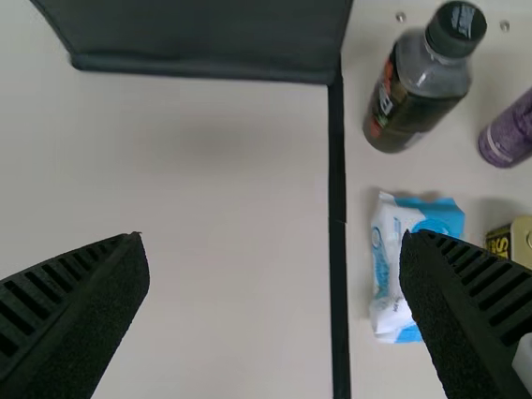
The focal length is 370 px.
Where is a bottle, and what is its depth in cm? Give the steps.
Location: (425, 78)
Endpoints: (388, 59), (464, 95)
Size in the image = √((464 − 388)² + (95 − 59)²) = 84 px
Real size ≈ 7.1 cm
Distance = focal length × real size ÷ size in the image = 370 × 7.1 ÷ 84 = 31.3 cm
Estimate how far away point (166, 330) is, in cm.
35.0
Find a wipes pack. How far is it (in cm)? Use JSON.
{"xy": [398, 215], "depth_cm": 35.3}
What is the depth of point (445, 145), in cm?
43.0
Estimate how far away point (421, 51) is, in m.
0.289
